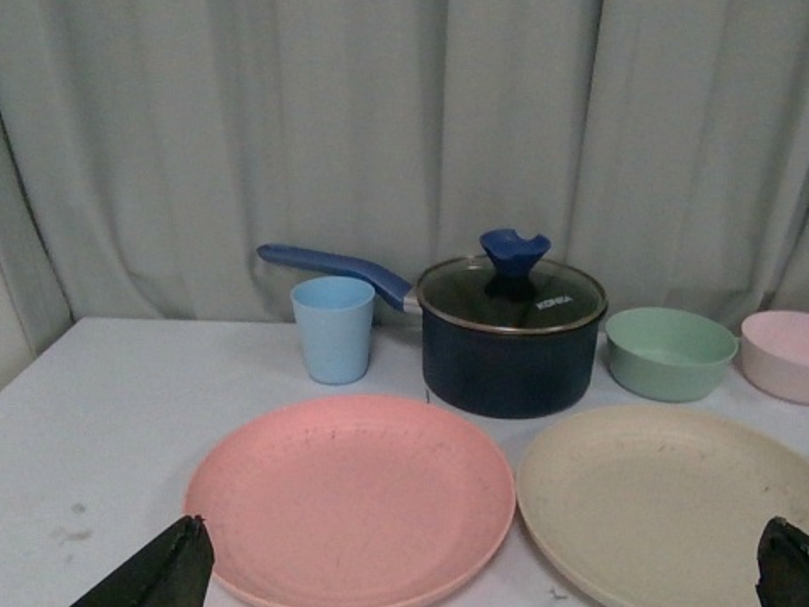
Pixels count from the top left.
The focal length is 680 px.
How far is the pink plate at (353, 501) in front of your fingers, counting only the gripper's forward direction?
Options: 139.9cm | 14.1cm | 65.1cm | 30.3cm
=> 30.3cm
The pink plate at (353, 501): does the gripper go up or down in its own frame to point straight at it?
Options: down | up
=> down
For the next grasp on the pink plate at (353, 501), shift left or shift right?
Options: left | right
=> left
